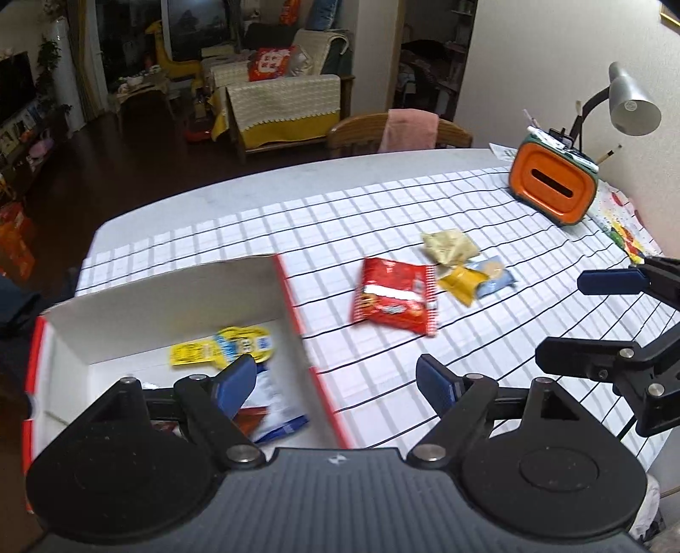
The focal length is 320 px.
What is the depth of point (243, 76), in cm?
204.3
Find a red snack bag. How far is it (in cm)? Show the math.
Location: (393, 296)
Edge pixels: (354, 289), (437, 302)
Apparent size = sqrt((437 - 354)^2 + (302 - 289)^2) = 84 px
Real size: about 10.6 cm
Depth = focal length * real size / apparent size = 320 * 10.6 / 84 = 40.4 cm
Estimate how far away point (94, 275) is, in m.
0.397
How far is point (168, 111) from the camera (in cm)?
272.4
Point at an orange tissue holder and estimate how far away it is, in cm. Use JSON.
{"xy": [553, 183], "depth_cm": 51.1}
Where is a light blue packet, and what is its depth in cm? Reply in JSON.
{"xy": [495, 275], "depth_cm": 42.1}
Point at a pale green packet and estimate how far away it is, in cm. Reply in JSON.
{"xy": [451, 245], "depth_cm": 42.4}
